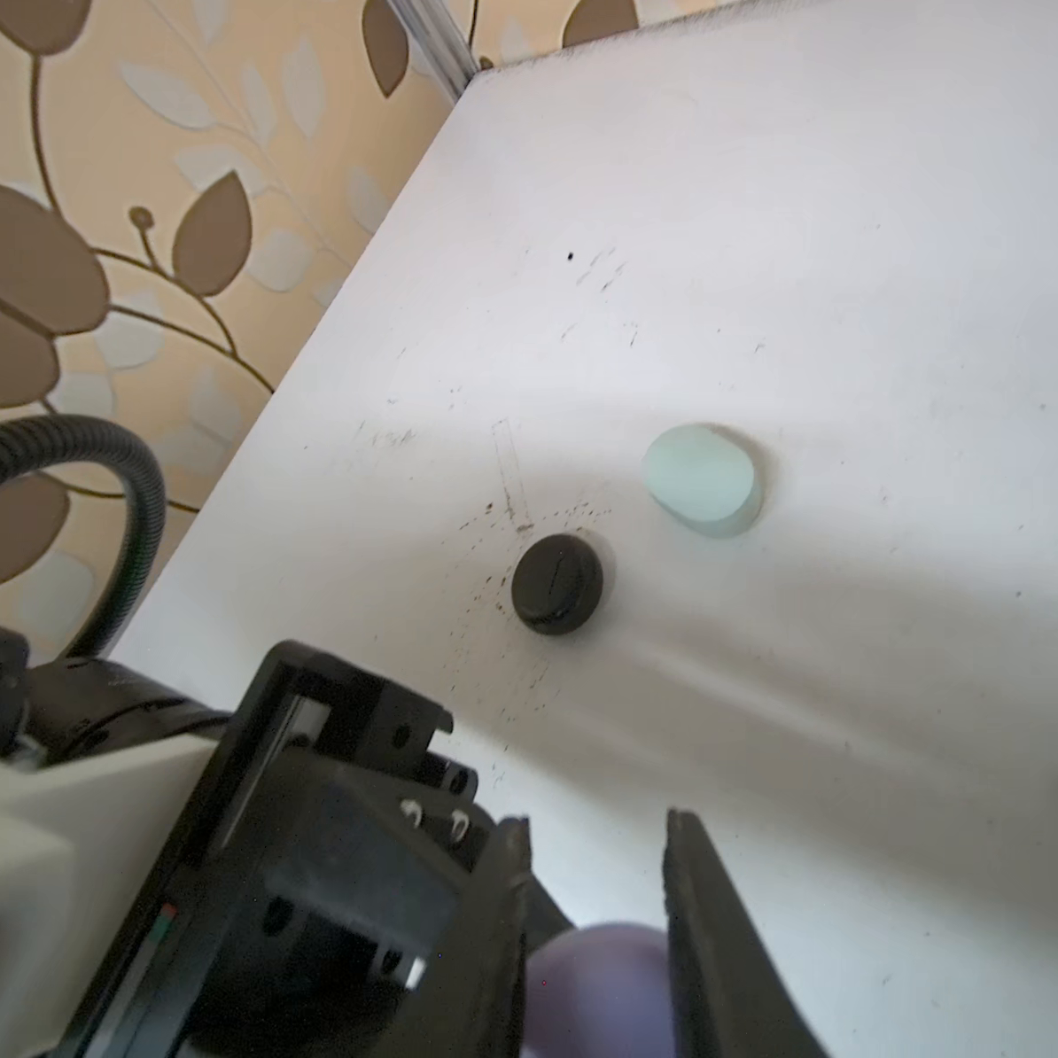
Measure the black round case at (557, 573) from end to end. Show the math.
Actual size: about 4.8 cm
Endpoints: (557, 533), (557, 635)
Size in the image = 635 - 533 = 102 px
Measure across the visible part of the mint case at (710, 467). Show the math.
Actual size: about 4.6 cm
Endpoints: (678, 521), (732, 433)
Size in the image = sqrt((732 - 678)^2 + (521 - 433)^2) = 103 px
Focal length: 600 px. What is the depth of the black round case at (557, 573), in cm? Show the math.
Distance = focal length * actual size / size in the image = 600 * 4.8 / 102 = 28.2 cm
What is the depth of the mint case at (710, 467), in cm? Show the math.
Distance = focal length * actual size / size in the image = 600 * 4.6 / 103 = 26.8 cm
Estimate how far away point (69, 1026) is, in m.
0.110
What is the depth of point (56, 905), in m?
0.082
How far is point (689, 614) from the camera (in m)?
0.276
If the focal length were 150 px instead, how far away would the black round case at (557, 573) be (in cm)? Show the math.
Distance = focal length * actual size / size in the image = 150 * 4.8 / 102 = 7.1 cm
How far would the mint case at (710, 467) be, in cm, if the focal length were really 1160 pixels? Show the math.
Distance = focal length * actual size / size in the image = 1160 * 4.6 / 103 = 51.8 cm
